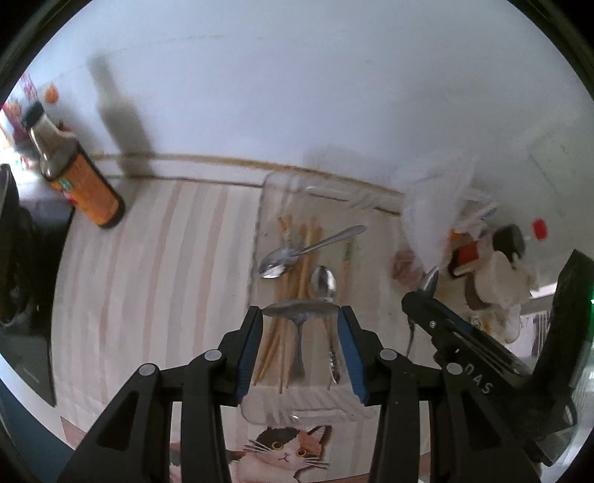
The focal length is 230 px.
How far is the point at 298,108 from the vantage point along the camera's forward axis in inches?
9.38

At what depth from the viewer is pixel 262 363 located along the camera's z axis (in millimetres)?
271

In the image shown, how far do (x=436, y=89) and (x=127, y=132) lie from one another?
1.417 feet

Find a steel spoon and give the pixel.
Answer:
[299, 310]

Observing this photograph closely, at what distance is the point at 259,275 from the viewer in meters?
0.319

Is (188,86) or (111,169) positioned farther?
(111,169)

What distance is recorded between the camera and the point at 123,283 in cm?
27.6

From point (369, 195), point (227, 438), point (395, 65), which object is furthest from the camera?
point (369, 195)

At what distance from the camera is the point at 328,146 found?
0.296 metres

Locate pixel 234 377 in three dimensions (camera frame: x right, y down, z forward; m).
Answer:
(-0.020, 0.043, 0.067)

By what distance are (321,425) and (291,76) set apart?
0.460 meters

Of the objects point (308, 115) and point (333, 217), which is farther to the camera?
point (333, 217)

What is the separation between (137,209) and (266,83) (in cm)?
27.4

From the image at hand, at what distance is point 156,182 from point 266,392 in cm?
36.6

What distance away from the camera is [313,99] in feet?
0.731

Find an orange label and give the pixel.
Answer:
[80, 173]

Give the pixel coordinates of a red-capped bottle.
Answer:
[538,229]

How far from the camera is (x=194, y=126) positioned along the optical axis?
26.5cm

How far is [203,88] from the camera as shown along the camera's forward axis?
0.676ft

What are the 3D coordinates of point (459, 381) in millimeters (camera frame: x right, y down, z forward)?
(56, 44, 52)

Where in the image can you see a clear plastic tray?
(265, 208)
